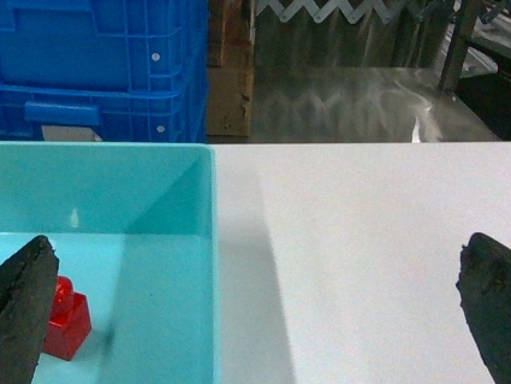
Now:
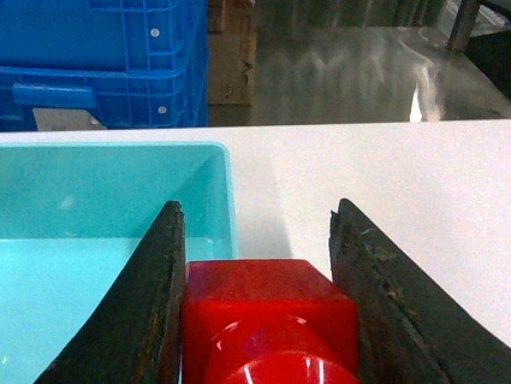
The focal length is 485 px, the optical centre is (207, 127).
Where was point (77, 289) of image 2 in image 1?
[76, 276]
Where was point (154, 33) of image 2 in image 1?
[155, 57]
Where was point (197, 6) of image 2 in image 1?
[197, 38]
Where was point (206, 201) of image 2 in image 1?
[195, 200]
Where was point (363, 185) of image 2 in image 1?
[343, 196]
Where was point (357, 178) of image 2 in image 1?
[338, 190]
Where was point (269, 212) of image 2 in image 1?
[255, 216]
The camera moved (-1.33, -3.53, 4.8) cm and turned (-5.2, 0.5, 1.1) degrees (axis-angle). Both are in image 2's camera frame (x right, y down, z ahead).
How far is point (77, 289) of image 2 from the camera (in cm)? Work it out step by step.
Same point in image 1: (76, 276)
Lens distortion: small
Corrected for the turn = (76, 276) rotated by (5.2, -0.5, -1.1) degrees = (77, 232)
Shift in y = 232 - 289 = -57 px
Pixels from centre = 232 - 127 = 105 px
Depth = (focal length · move down - pixels from centre · move ahead) / shift = (485 · (-3.53) - 105 · 4.8) / (-57) = (-1712.05 - 504) / (-57) = -2216.05 / (-57) = 38.9 cm
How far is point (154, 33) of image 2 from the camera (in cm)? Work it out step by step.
Same point in image 1: (155, 57)
Lens distortion: small
Corrected for the turn = (155, 57) rotated by (5.2, -0.5, -1.1) degrees = (148, 12)
Shift in y = 12 - 33 = -21 px
Pixels from centre = 12 - 127 = -115 px
Depth = (focal length · move down - pixels from centre · move ahead) / shift = (485 · (-3.53) - (-115) · 4.8) / (-21) = (-1712.05 - (-552)) / (-21) = -1160.05 / (-21) = 55.2 cm
